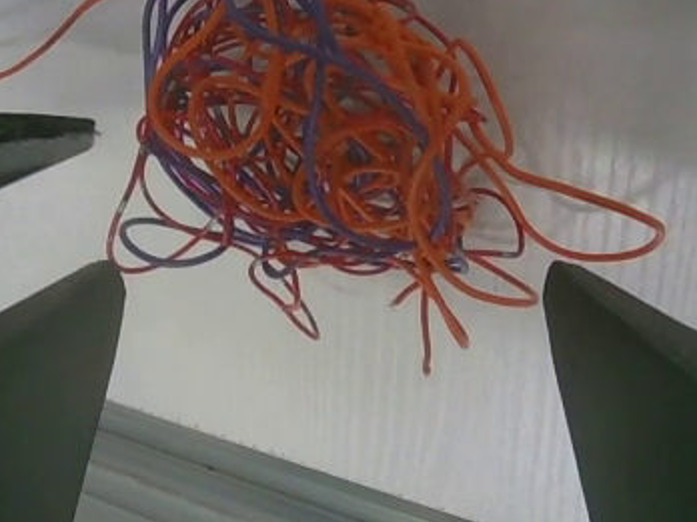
Operator: whats the distance to the wad located at x=303, y=129 from the gripper fingers
Answer in cm.
Robot: Roughly 4cm.
Operator: whats the distance to the aluminium rail located at x=351, y=509 from the gripper fingers
Answer in cm.
Robot: Roughly 16cm.
